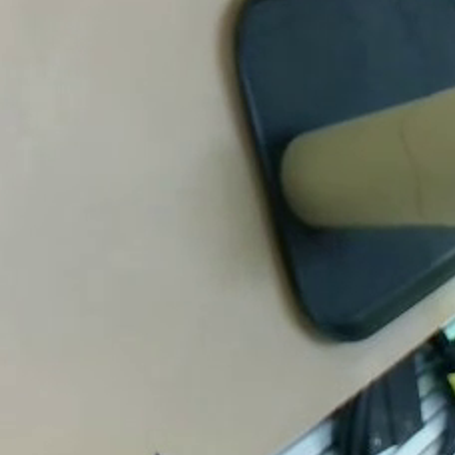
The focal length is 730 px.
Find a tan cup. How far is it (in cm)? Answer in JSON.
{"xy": [452, 158], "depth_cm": 38.5}
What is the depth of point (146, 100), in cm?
41.2
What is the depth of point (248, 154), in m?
0.470
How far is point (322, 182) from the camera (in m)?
0.457
